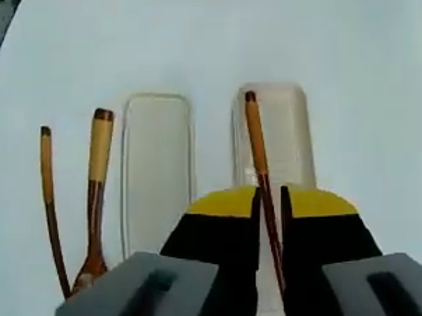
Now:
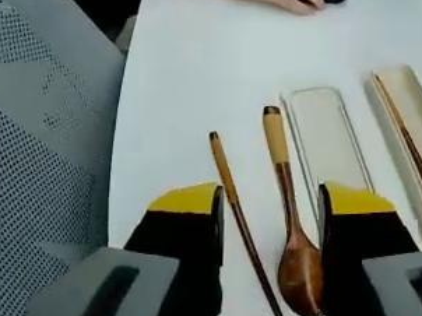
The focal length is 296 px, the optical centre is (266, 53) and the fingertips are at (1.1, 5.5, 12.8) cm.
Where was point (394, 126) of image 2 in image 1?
[250, 166]
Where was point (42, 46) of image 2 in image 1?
out of view
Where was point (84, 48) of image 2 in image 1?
out of view
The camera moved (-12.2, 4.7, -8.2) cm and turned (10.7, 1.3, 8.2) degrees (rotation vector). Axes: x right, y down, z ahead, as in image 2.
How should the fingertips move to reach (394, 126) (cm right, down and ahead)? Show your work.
Same point in image 1: (250, 166)
Lens distortion: too large to triangulate
Depth by eye ≈ 25.7 cm
Right of the camera ≈ 12.2 cm
Down from the camera ≈ 7.0 cm
From the fingertips = (right, down, depth) − fingertips = (12.2, 7.0, 25.7) − (1.1, 5.5, 12.8) = (11.1, 1.5, 12.9) cm
Between the fingers? no
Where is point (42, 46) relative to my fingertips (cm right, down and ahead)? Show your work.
Same point in image 1: out of view, so can't triangulate
Depth by eye ≈ 19.5 cm
Right of the camera ≈ -18.7 cm
Down from the camera ≈ -0.6 cm
From the fingertips = (right, down, depth) − fingertips = (-18.7, -0.6, 19.5) − (1.1, 5.5, 12.8) = (-19.8, -6.1, 6.7) cm
Between the fingers? no
